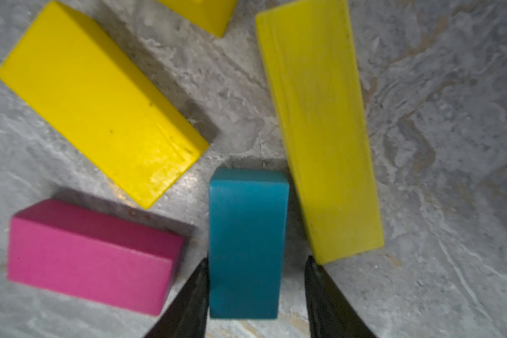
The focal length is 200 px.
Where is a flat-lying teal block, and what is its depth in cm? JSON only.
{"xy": [249, 194], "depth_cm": 7.5}
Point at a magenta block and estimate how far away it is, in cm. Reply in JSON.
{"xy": [87, 254], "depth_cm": 7.9}
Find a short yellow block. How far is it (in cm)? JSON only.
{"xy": [67, 68], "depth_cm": 6.3}
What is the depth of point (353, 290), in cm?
10.4
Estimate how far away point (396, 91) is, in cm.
8.4
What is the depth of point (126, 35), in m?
0.075
